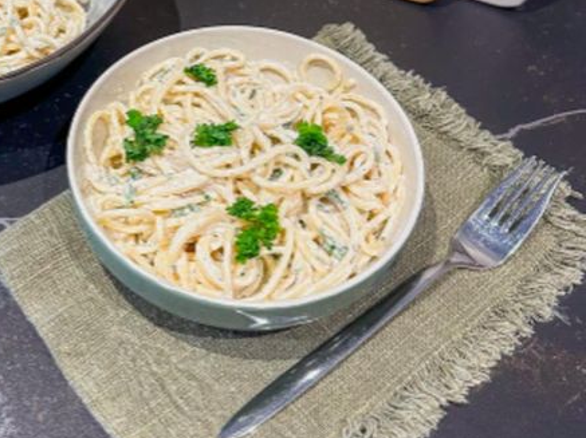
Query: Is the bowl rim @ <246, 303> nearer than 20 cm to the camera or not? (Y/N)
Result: N.
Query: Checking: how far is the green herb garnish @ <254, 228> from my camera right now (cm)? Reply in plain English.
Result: Looking through the camera, the green herb garnish @ <254, 228> is about 48 cm away.
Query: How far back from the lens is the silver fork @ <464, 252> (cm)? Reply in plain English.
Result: In this image, the depth of the silver fork @ <464, 252> is roughly 51 cm.
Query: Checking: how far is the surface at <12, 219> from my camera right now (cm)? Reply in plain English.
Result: The distance from the camera to the surface at <12, 219> is 54 cm.
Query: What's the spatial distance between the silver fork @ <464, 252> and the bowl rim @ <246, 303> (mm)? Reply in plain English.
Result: From the silver fork @ <464, 252> to the bowl rim @ <246, 303> it is 118 mm.
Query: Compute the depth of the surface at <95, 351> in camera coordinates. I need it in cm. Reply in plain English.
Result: The surface at <95, 351> is at a depth of 49 cm.
